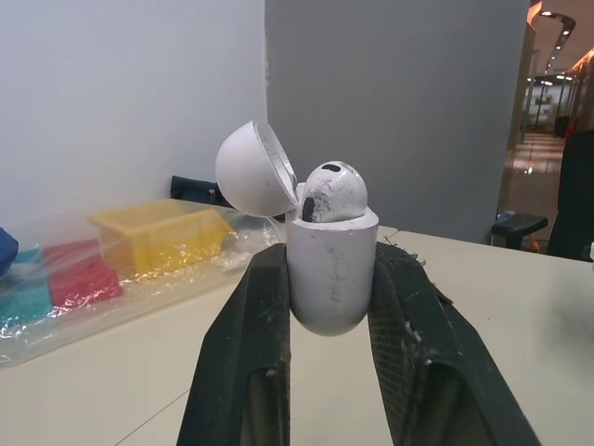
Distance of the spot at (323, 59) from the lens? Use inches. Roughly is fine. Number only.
34

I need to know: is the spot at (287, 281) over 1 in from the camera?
Yep.

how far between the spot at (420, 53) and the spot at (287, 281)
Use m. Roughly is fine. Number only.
0.88

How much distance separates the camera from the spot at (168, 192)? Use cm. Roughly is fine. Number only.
77

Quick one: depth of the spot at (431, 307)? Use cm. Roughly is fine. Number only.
7

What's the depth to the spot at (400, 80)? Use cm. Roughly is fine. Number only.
83

